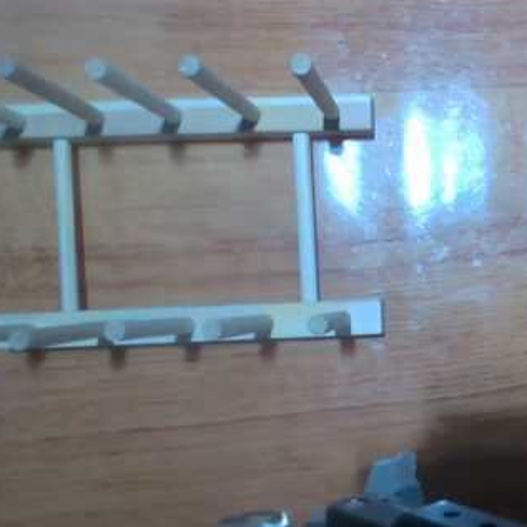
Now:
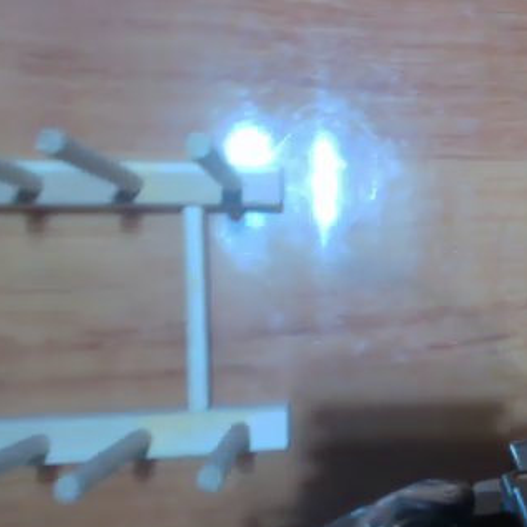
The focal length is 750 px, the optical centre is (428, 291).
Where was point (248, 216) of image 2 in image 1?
[346, 144]
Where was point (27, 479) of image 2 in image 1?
[178, 358]
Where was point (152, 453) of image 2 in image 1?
[273, 334]
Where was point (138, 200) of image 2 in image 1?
[257, 128]
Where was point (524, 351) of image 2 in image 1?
out of view
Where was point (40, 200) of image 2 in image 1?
[180, 130]
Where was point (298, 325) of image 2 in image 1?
[389, 234]
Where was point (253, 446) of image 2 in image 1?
[354, 331]
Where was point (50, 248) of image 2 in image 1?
[190, 172]
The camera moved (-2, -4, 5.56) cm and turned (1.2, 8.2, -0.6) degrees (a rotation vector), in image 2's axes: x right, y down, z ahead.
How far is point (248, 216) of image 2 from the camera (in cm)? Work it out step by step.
In image 1: (346, 144)
Lens distortion: small
With the camera's turn undone = (346, 144) rotated by (-1.2, -8.2, 0.6) degrees = (237, 155)
Disparity in y = 155 - 216 = -61 px
Pixels from centre = 155 - 291 = -136 px
Depth = (focal length · move down - pixels from centre · move ahead) / disparity = (750 · (-4) - (-136) · 5.56) / (-61) = (-3000 - (-756.16)) / (-61) = -2243.84 / (-61) = 36.8 cm
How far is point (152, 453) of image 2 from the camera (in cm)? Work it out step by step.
In image 1: (273, 334)
Lens distortion: small
With the camera's turn undone = (273, 334) rotated by (-1.2, -8.2, 0.6) degrees = (156, 350)
Disparity in y = 350 - 453 = -103 px
Pixels from centre = 350 - 291 = 59 px
Depth = (focal length · move down - pixels from centre · move ahead) / disparity = (750 · (-4) - 59 · 5.56) / (-103) = (-3000 - 328.04) / (-103) = -3328.04 / (-103) = 32.3 cm
